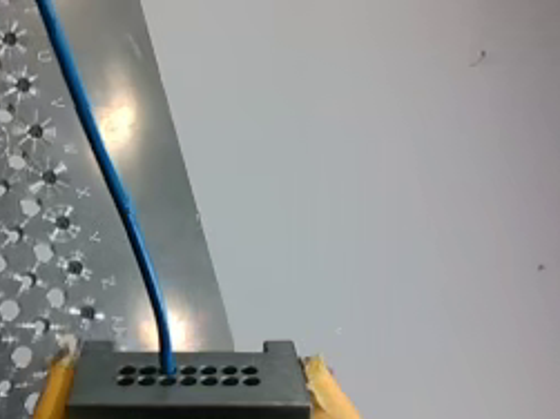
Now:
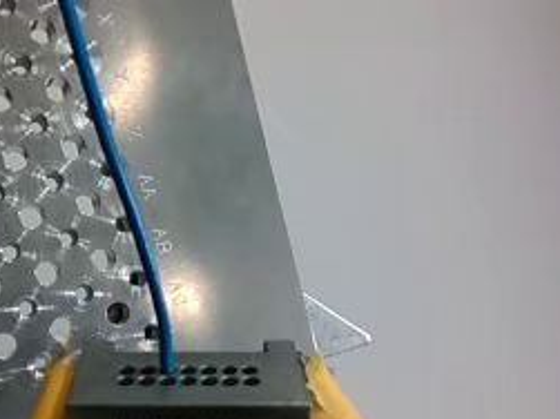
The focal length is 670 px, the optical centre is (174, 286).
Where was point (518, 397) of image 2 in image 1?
out of view
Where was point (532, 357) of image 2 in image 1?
out of view
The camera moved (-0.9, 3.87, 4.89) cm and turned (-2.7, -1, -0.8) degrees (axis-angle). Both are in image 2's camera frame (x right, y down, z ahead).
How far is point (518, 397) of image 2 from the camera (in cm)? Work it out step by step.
In image 1: out of view, so can't triangulate
Depth ~ 32.7 cm
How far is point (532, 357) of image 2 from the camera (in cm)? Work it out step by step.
In image 1: out of view, so can't triangulate
Depth ~ 32.9 cm
